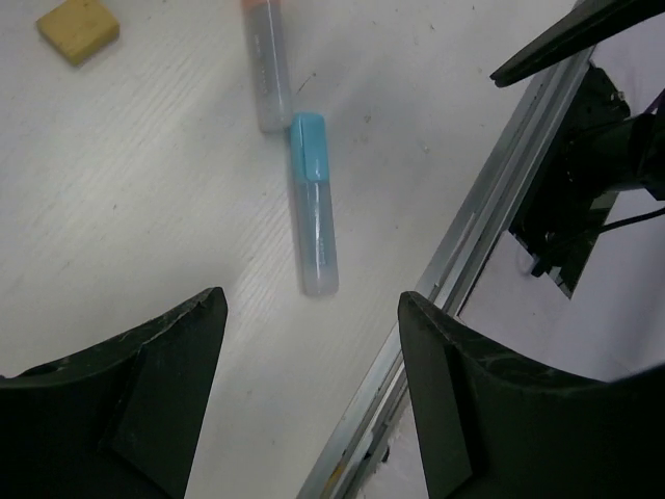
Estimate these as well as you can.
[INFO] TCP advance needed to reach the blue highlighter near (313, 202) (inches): 4.4
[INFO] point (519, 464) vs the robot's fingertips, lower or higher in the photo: lower
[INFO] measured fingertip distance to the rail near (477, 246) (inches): 9.2
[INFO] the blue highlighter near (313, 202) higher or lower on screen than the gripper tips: higher
